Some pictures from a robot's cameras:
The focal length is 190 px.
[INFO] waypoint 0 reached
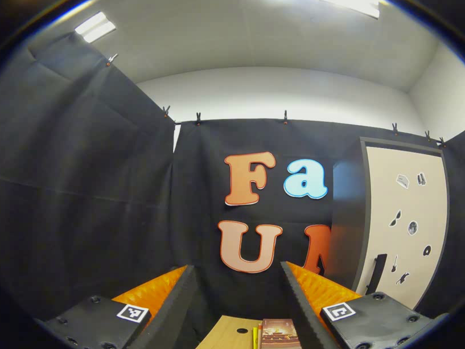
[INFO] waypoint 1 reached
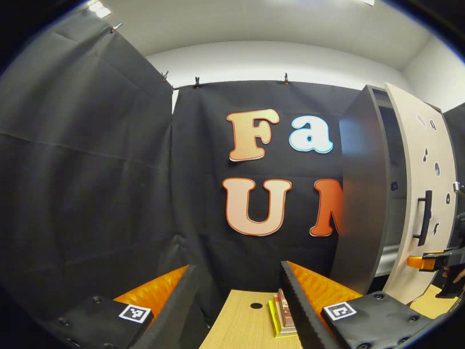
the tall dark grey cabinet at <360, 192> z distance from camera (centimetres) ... 50.9
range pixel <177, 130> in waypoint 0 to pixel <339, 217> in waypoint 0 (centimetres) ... 103.6
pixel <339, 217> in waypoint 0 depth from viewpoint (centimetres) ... 60.5
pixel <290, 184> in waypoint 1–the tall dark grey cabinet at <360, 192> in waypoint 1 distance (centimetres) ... 35.1
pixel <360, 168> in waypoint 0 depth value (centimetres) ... 44.3
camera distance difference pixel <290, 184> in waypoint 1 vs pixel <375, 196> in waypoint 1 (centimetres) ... 41.6
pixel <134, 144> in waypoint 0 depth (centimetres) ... 72.5
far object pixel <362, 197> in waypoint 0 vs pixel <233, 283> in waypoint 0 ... pixel <233, 283> in waypoint 0
